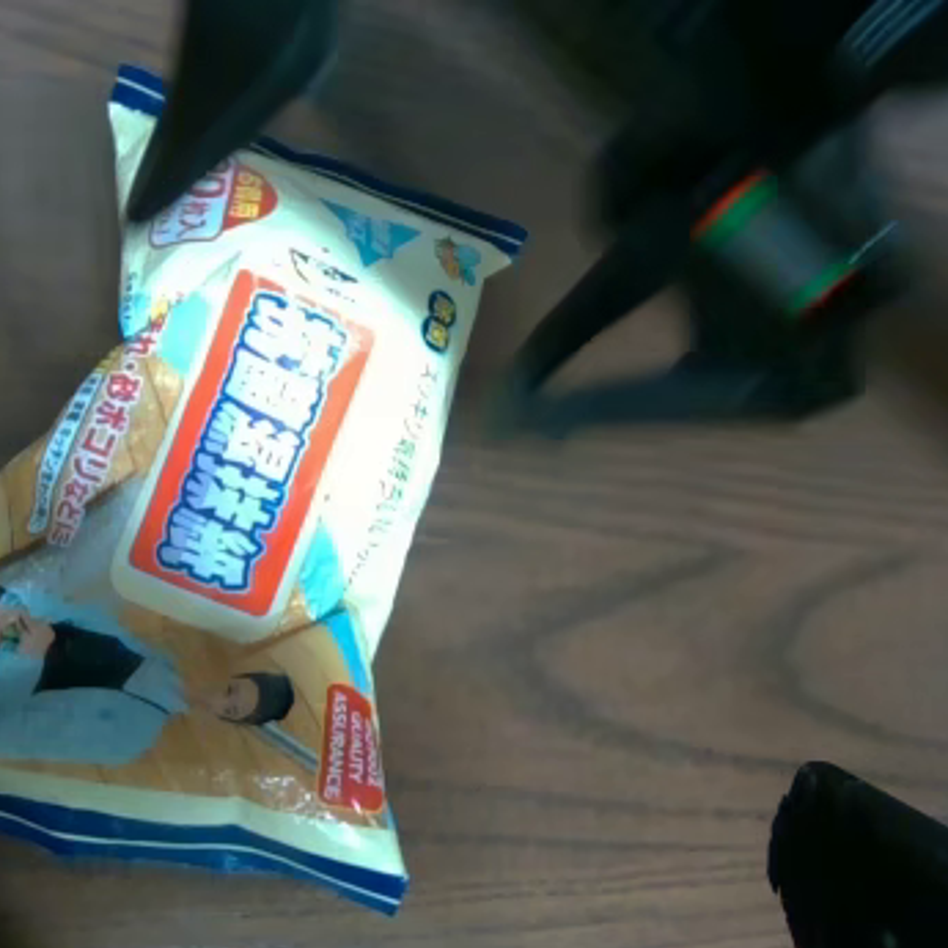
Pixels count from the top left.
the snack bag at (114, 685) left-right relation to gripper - left
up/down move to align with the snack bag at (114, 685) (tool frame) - 5.7 cm down
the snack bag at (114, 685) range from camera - 20.5 cm
